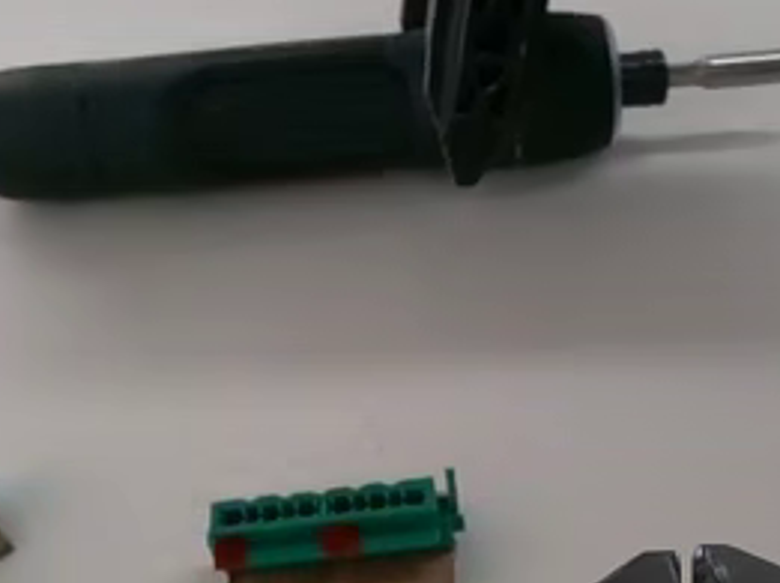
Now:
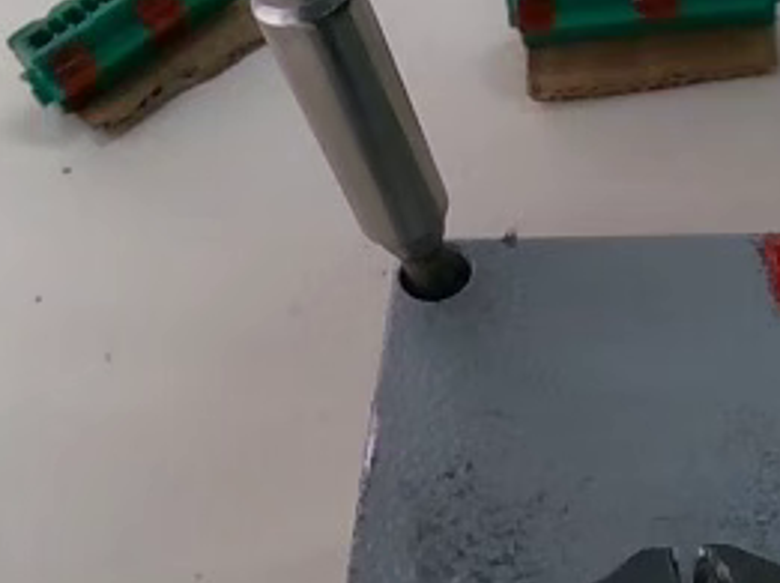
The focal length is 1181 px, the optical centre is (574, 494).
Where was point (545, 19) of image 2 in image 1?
[239, 558]
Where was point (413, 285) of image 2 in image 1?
out of view
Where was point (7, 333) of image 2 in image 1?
out of view
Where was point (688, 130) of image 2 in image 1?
out of view
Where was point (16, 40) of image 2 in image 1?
out of view
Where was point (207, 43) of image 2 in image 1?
out of view
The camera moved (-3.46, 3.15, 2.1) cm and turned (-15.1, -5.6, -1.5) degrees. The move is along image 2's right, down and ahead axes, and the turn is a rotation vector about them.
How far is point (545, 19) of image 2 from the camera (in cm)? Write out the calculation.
In image 1: (239, 558)
Lens distortion: small
Corrected for the turn = (239, 558) rotated by (15.1, 5.6, 1.5) degrees = (358, 238)
Disparity in y = 238 − 19 = 219 px
Pixels from centre = 238 − 494 = -256 px
Depth = (focal length × move down − pixels from centre × move ahead) ÷ disparity = (1181 × 3.15 − (-256) × 2.1) ÷ 219 = (3720.15 − (-537.6)) ÷ 219 = 4257.75 ÷ 219 = 19.4 cm
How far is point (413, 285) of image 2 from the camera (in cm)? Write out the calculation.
In image 1: out of view, so can't triangulate
Estimated depth ≈ 11.6 cm
